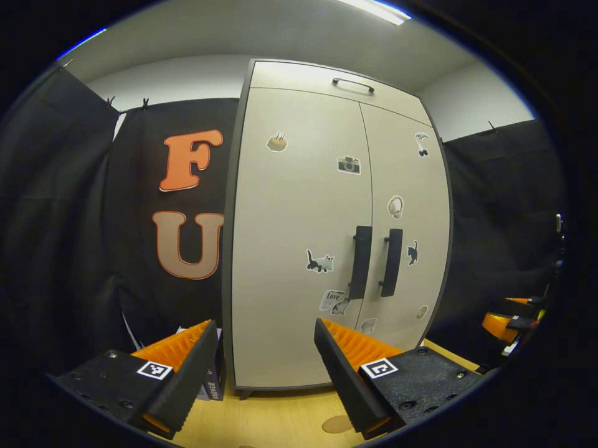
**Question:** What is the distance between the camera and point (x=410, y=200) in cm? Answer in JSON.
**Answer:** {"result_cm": 39.0}

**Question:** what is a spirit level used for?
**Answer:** it's used to check whether a surface is perfectly horizontal or vertical.

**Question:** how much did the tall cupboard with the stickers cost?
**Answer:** i can't tell its price from a photo.

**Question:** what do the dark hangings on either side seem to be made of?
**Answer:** dark fabric

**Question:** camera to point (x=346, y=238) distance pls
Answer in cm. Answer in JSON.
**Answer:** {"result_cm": 35.5}

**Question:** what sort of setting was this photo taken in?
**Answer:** it's an indoor space with dark curtains hung up around a tall pale cupboard.

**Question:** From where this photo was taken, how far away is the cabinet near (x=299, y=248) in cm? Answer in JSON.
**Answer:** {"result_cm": 33.7}

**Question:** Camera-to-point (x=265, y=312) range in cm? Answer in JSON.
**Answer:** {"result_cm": 32.3}

